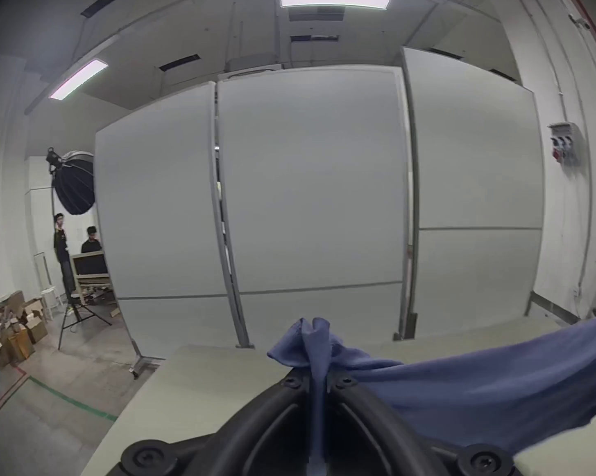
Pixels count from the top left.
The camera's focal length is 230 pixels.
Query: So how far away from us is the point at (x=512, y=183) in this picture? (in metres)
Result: 1.067 metres
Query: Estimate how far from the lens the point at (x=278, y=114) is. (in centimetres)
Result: 111.2 centimetres
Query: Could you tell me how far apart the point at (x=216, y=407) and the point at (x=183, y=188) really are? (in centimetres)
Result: 108.0 centimetres
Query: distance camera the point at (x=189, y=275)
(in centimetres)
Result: 127.3 centimetres
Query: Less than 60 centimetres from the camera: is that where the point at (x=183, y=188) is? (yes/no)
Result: no
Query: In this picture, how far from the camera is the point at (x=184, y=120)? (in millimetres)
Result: 1131 millimetres
